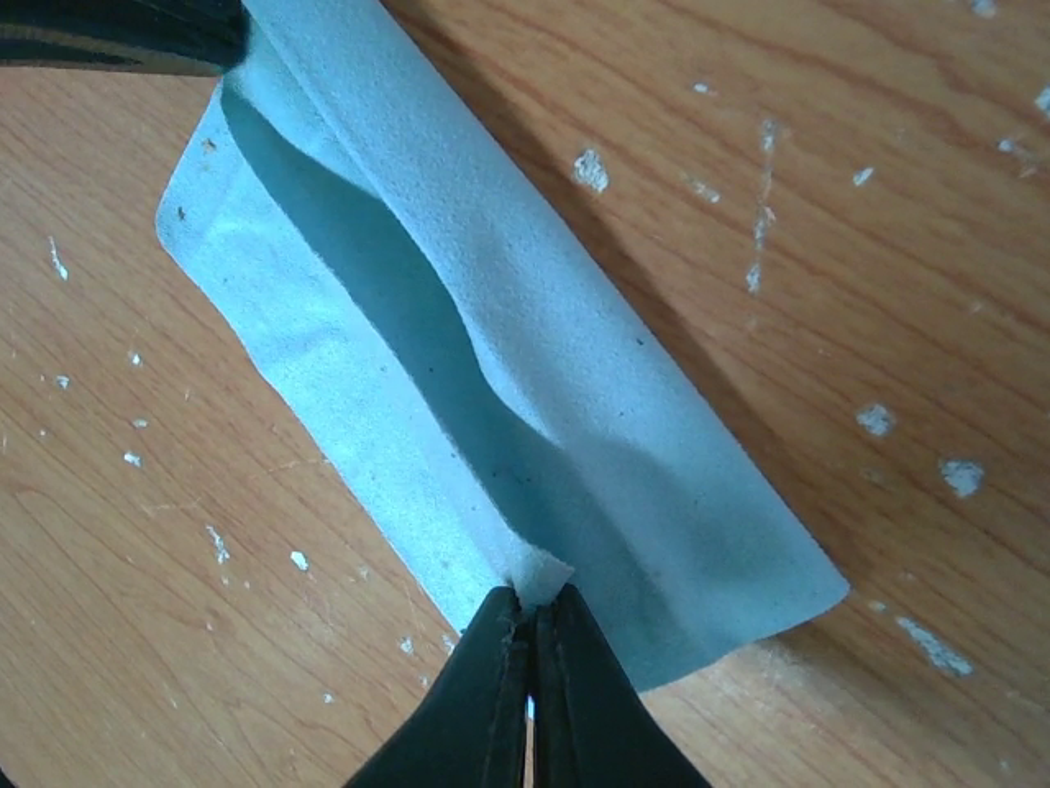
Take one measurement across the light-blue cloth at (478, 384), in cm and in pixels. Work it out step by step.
True size: about 12.7 cm
Edge pixels: (234, 72), (698, 666)
Size in pixels = sqrt((698 - 234)^2 + (666 - 72)^2) = 754 px
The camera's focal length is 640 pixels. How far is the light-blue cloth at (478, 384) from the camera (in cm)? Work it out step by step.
Distance from the camera = focal length * true size / size in pixels = 640 * 12.7 / 754 = 10.8 cm
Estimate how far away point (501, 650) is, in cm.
7.1
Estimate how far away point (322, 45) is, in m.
0.100
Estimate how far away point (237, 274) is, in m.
0.127
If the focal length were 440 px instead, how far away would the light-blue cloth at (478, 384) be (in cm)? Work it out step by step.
Distance from the camera = focal length * true size / size in pixels = 440 * 12.7 / 754 = 7.4 cm
